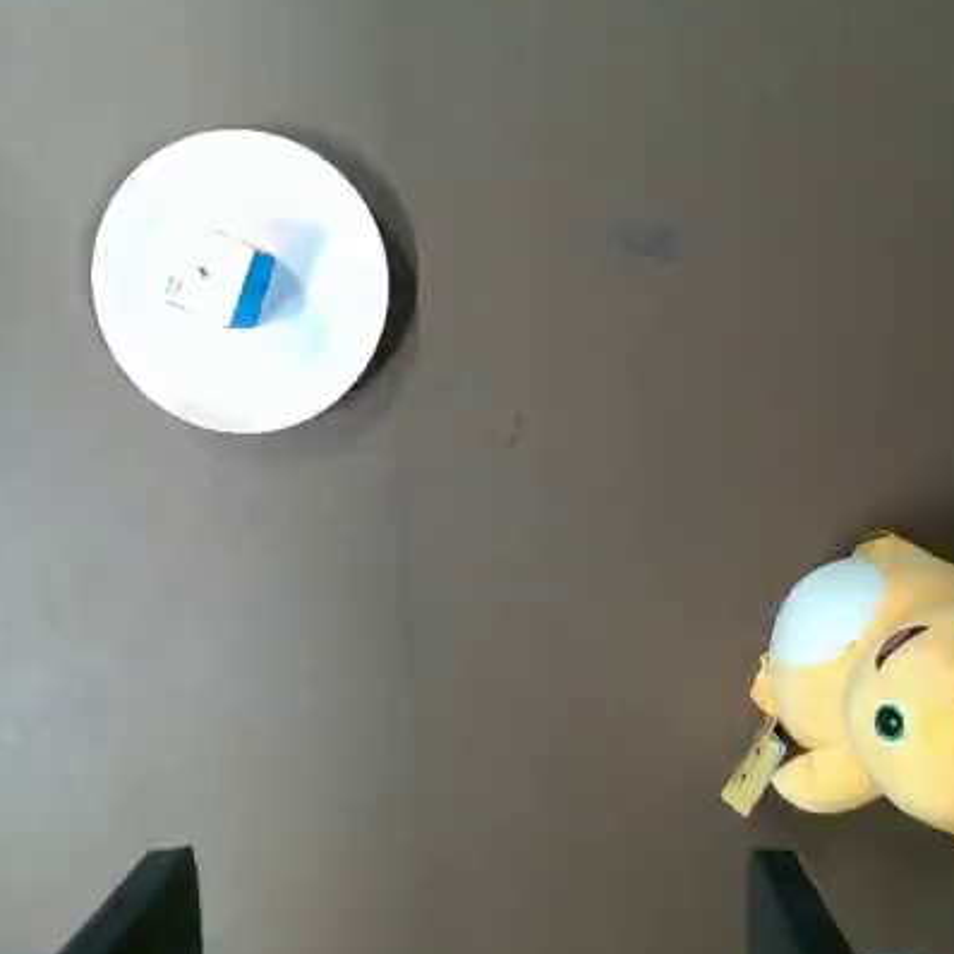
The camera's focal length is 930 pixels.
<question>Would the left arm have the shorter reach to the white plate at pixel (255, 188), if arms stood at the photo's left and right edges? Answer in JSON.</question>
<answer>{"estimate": "yes"}</answer>
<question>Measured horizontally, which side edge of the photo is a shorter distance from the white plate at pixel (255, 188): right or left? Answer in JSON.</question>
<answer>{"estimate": "left"}</answer>
